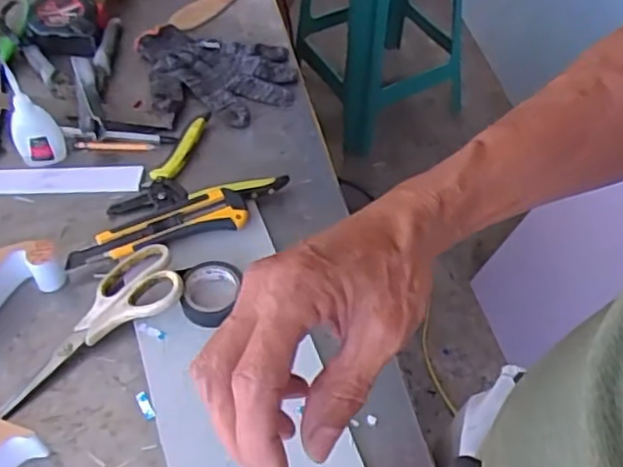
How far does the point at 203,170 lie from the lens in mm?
686

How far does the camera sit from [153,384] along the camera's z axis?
1.787 feet

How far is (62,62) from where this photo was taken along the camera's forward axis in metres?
0.793

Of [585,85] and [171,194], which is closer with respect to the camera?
[585,85]

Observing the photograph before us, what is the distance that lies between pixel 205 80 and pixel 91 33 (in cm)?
14.7

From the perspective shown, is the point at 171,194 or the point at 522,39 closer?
the point at 171,194

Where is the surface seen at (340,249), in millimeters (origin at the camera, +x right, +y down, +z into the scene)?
(13, 7, 289)

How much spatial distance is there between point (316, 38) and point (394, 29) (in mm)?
281

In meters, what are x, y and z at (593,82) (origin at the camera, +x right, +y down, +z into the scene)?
(0.155, -0.083, 0.362)

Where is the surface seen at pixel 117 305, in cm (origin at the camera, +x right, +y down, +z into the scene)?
(-16.4, 6.2, 57.2)

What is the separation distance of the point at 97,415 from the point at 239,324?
0.298 m

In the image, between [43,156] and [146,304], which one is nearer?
[146,304]

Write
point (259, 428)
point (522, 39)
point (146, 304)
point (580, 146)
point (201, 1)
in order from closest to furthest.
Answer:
point (259, 428) → point (580, 146) → point (146, 304) → point (201, 1) → point (522, 39)

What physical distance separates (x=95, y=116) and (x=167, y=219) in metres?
0.159

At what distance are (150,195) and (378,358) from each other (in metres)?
0.430

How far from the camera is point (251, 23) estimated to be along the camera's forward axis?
2.774ft

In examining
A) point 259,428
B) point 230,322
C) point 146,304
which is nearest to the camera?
point 259,428

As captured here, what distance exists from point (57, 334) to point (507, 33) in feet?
5.002

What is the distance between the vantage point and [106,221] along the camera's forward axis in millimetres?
654

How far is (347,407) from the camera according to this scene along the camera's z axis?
290 millimetres

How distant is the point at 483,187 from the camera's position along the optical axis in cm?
33.4

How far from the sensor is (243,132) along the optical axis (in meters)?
0.729

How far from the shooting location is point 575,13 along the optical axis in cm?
173.1
